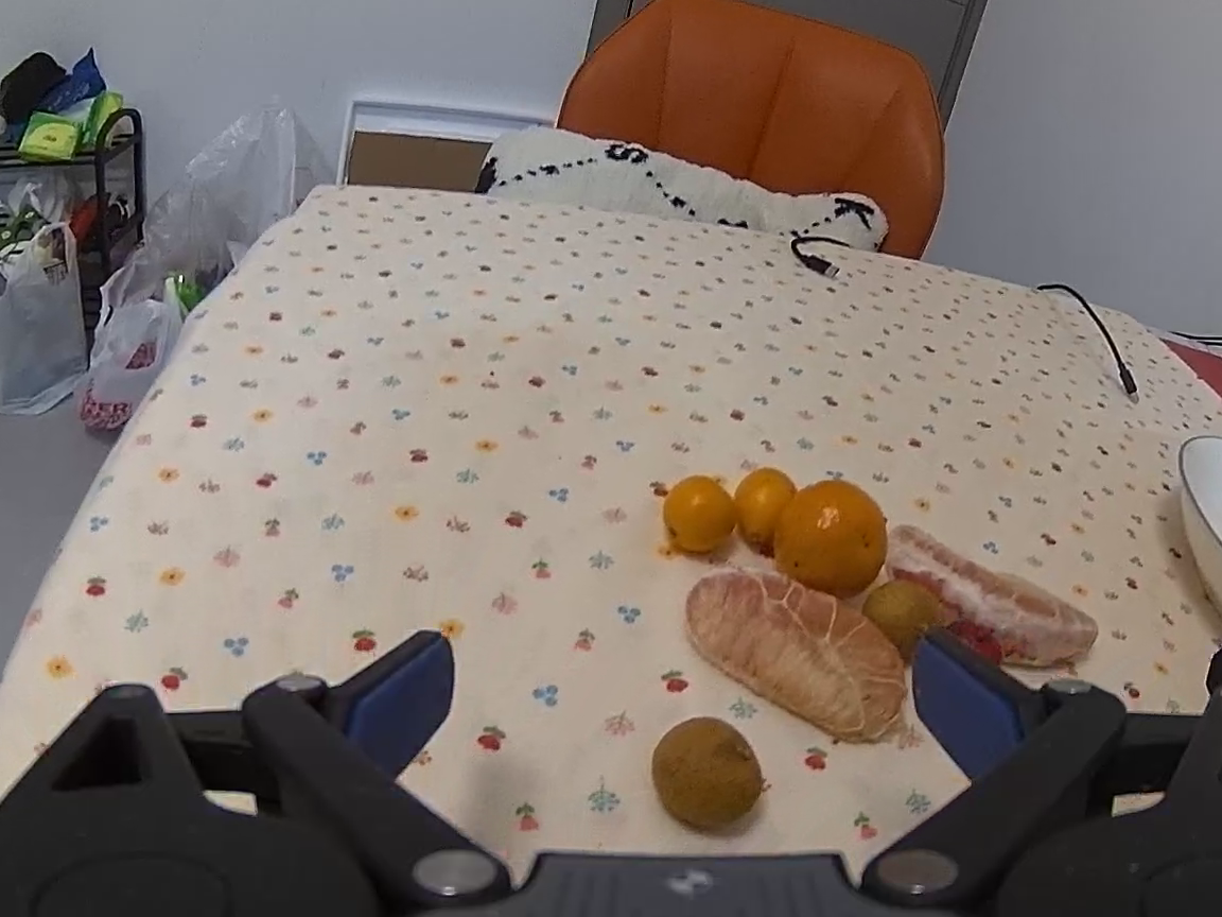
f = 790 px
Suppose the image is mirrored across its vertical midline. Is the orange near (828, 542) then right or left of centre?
Left
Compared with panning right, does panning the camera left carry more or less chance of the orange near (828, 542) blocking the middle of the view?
Less
